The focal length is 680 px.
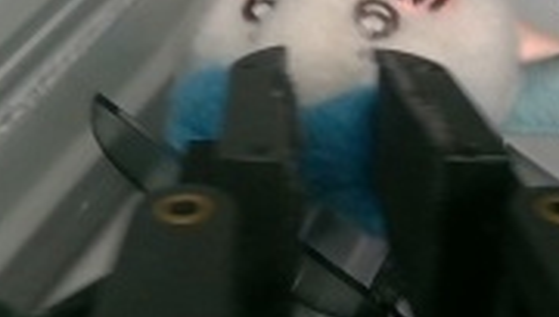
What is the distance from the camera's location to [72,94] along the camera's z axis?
0.136 m

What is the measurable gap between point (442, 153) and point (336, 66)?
0.027 meters

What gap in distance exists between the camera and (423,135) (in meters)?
0.076

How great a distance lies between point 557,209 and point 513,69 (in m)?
0.036

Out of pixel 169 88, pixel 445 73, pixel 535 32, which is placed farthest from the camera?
pixel 169 88

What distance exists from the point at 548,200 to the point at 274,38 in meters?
0.045

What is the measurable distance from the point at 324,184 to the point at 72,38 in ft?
0.241

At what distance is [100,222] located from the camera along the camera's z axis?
0.422ft

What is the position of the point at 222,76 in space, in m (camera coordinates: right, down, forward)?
(-0.009, -0.013, 0.101)

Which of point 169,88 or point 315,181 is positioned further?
point 169,88

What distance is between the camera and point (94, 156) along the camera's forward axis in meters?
0.133

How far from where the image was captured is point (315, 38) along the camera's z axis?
0.317 feet

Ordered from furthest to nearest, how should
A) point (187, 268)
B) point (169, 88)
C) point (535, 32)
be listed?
point (169, 88)
point (535, 32)
point (187, 268)

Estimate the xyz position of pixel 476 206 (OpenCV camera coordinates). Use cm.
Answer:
(2.1, 0.5, 7.5)

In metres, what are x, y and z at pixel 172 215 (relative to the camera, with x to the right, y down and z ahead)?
(-0.011, 0.006, 0.070)

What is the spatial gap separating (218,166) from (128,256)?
0.049ft

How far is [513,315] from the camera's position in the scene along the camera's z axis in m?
0.074

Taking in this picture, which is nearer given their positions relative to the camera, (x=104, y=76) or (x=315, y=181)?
(x=315, y=181)

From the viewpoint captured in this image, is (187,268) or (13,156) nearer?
(187,268)

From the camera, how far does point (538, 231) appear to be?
69mm

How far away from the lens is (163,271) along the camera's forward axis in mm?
62

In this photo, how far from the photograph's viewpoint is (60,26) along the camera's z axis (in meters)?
0.140
